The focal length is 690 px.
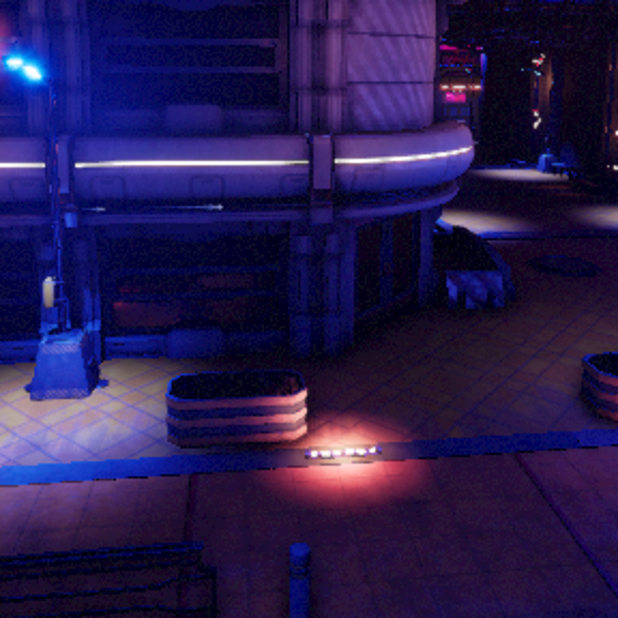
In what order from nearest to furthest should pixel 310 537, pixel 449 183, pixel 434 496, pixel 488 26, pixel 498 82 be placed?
1. pixel 310 537
2. pixel 434 496
3. pixel 449 183
4. pixel 488 26
5. pixel 498 82

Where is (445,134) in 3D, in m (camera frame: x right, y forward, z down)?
(2.93, 14.22, -3.80)

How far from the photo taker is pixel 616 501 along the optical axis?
10.3 meters

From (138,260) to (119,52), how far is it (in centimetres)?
427

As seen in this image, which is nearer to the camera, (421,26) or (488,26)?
(421,26)

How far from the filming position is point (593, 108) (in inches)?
1418

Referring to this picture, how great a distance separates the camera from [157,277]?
14579 millimetres

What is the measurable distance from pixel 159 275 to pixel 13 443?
4.28 metres

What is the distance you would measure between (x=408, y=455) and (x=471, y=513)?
1.53 meters

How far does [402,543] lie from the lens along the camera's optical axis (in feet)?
31.3

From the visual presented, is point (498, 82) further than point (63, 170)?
Yes

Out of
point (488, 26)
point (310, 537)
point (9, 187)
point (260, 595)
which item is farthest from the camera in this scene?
point (488, 26)

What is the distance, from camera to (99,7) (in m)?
12.5

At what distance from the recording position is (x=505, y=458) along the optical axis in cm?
1136

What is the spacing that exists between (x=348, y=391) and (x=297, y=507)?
3.56 meters

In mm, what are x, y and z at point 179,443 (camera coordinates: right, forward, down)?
(-2030, 11484, 1969)

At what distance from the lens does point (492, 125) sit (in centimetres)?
5090

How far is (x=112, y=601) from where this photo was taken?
8.65m

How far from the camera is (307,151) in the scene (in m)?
12.8

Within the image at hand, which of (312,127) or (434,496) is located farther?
(312,127)

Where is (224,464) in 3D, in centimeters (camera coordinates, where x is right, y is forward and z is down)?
(-128, 1117, 223)

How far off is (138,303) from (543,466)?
8399 millimetres

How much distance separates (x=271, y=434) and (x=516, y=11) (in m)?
20.4
